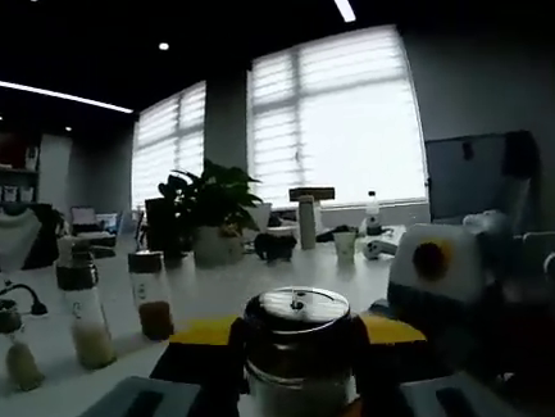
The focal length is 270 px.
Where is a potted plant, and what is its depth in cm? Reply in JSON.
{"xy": [210, 202], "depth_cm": 91.0}
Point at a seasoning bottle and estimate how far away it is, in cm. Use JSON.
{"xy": [148, 279], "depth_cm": 30.1}
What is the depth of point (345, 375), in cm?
9.4
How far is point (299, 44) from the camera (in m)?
2.571
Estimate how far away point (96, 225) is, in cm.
254.9
